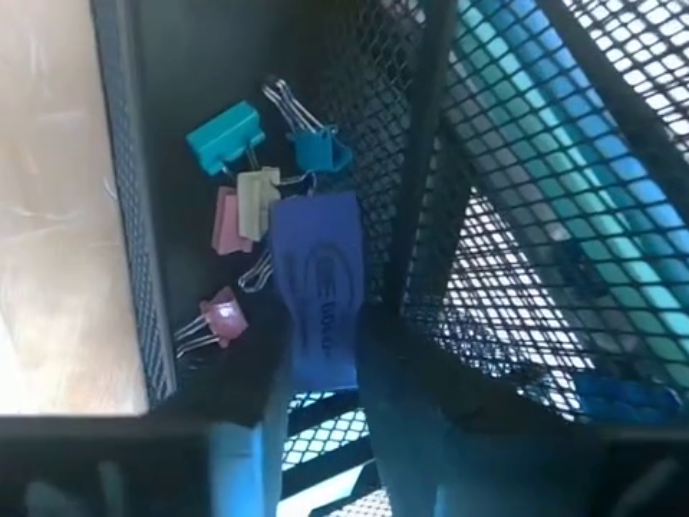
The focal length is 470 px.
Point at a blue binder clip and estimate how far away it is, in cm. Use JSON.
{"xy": [228, 135], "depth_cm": 10.6}
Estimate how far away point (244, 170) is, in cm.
11.3
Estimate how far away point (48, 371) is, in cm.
11.8
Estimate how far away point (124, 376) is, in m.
0.13
